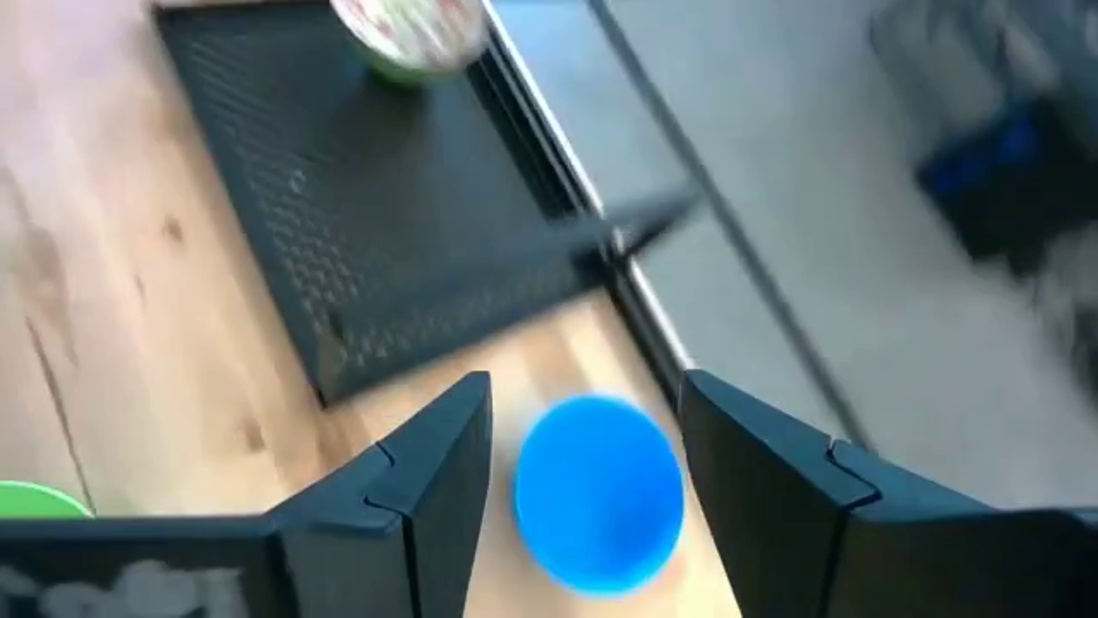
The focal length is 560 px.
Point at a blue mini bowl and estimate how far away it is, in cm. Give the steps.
Position in the image: (597, 490)
Endpoints: (513, 497), (683, 497)
Size in pixels = 683 − 513 = 170 px
True size ≈ 11.3 cm
Depth = focal length × true size / size in pixels = 560 × 11.3 / 170 = 37.2 cm
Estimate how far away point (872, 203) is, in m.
2.109
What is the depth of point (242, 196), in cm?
37.8
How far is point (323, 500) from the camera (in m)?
0.059
